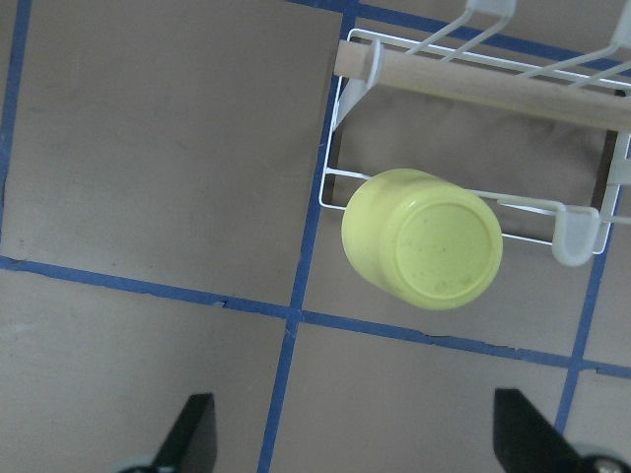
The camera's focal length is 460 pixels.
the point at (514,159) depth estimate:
36.2 centimeters.
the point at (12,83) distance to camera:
34.2 centimeters.
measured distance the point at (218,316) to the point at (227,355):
3.3 centimeters.
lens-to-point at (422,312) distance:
37.4 centimeters.
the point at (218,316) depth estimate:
36.8 centimeters.
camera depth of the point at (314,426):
38.1 centimeters.
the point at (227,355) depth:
37.2 centimeters.
